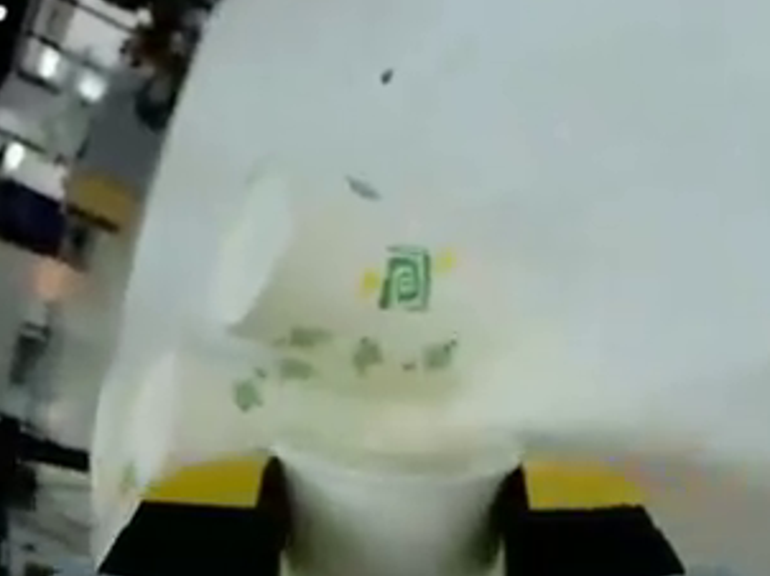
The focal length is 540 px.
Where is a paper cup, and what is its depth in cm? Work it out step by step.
Pixel: (335, 276)
Edge pixels: (310, 368), (401, 205)
Apparent size = √((401 - 310)² + (368 - 205)²) = 187 px
Actual size ≈ 5.3 cm
Depth = focal length × actual size / apparent size = 540 × 5.3 / 187 = 15.3 cm
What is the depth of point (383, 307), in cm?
14.5
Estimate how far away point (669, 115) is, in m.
0.15
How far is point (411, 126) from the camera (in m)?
0.27
